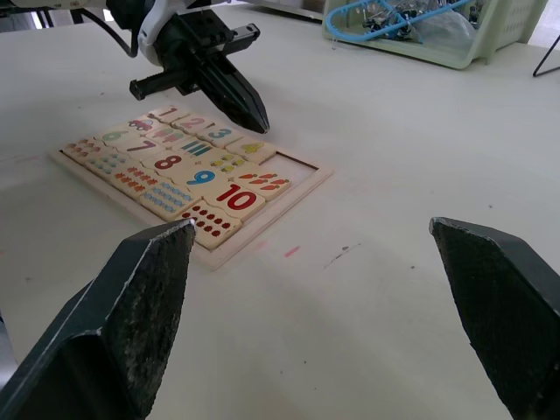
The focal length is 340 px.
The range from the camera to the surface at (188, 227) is 3.8 inches.
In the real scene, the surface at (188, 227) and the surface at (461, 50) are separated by 21.6 inches, point to point.
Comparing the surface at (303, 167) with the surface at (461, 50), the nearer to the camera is the surface at (303, 167).
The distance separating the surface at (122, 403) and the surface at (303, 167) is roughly 8.6 inches.
